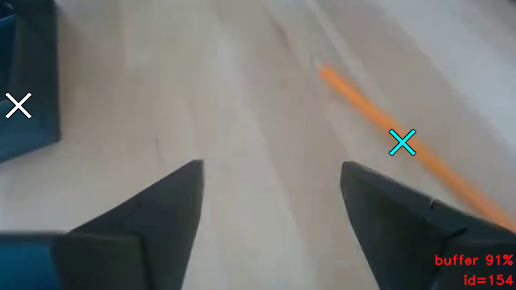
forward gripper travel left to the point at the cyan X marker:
86 mm
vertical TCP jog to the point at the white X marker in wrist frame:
up: 4 mm
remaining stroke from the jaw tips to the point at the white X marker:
91 mm
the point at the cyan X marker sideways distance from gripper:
right: 93 mm
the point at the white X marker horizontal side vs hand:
left
